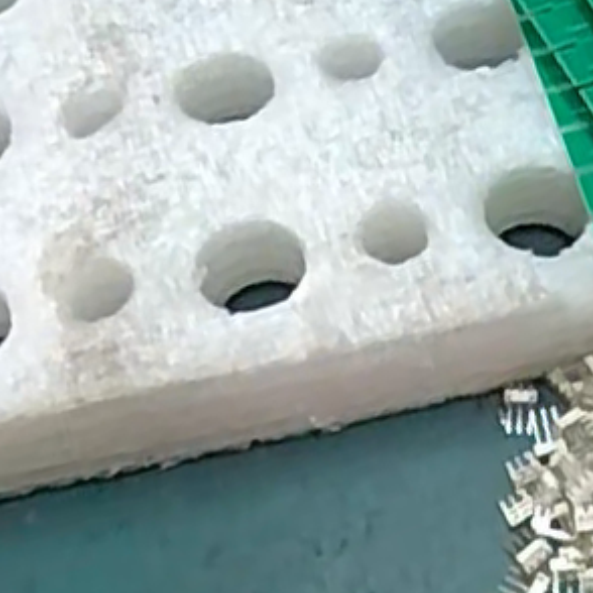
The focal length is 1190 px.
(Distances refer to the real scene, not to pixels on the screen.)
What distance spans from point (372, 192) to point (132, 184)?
0.060 meters

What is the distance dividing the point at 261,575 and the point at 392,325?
0.207ft

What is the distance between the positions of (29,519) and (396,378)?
94 mm

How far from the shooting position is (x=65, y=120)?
1.053 feet

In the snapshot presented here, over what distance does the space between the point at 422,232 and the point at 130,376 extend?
74 millimetres

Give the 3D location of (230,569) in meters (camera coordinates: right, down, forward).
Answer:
(-0.014, 0.061, 0.277)

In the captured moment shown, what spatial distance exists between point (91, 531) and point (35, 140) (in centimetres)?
10.2

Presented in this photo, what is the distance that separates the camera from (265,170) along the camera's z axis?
0.299 m

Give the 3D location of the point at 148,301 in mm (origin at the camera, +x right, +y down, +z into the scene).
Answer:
(-34, 1, 281)

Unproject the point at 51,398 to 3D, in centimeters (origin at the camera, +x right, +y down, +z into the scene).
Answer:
(-5.3, 2.2, 27.0)

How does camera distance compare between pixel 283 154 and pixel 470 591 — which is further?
pixel 283 154

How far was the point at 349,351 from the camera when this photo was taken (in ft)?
0.878

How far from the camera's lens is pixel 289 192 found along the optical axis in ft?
0.960

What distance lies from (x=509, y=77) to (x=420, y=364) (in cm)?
8.3

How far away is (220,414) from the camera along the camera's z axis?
0.909 feet

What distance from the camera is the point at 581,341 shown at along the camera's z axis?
0.908 feet

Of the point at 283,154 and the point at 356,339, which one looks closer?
the point at 356,339

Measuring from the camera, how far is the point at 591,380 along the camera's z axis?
27.9cm

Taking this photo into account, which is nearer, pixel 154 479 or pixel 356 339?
pixel 356 339

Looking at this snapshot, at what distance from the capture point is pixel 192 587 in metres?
0.277

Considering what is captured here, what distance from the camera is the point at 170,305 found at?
0.280 metres
